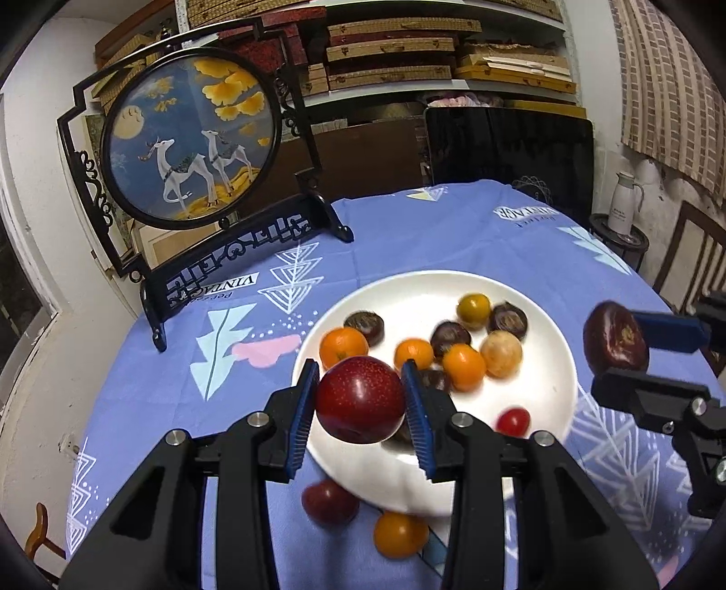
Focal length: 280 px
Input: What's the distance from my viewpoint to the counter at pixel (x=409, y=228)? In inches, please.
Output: 19.4 inches.
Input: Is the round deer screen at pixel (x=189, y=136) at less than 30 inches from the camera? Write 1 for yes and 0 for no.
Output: 1
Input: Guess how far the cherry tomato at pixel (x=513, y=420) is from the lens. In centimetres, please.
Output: 17.0 centimetres.
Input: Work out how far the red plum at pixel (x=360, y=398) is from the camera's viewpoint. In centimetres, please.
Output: 10.0 centimetres.
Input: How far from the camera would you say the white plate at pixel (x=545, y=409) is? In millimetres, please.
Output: 185 millimetres.
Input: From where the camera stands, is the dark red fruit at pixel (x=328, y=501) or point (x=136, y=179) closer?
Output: The dark red fruit at pixel (x=328, y=501).
